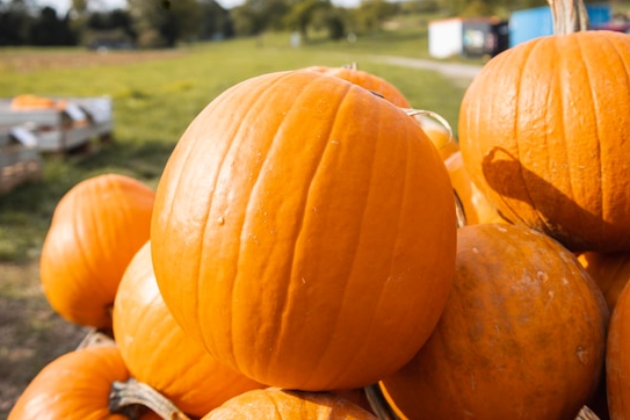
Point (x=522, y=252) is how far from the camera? 0.829 m.
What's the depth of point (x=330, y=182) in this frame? 0.782 m.
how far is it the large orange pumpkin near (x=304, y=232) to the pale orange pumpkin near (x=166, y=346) 0.207 m.
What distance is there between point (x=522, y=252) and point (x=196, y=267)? 0.324 m.
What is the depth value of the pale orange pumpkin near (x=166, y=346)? 0.865 m.
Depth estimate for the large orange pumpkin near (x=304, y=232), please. 0.778 m.
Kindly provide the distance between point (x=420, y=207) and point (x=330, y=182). 0.090 m.
